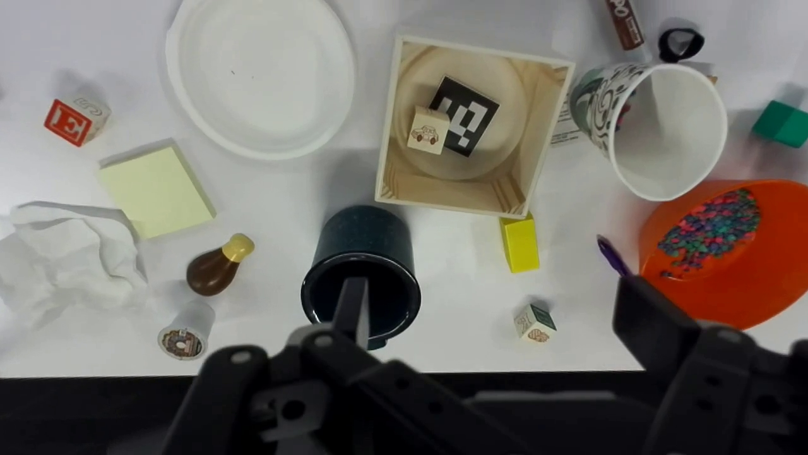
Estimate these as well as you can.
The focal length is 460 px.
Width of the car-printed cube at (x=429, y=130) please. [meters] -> 0.03m
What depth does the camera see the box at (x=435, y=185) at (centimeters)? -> 42cm
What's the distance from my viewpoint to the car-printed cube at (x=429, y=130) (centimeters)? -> 38cm
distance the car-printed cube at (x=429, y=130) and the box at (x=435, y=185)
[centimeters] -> 6cm
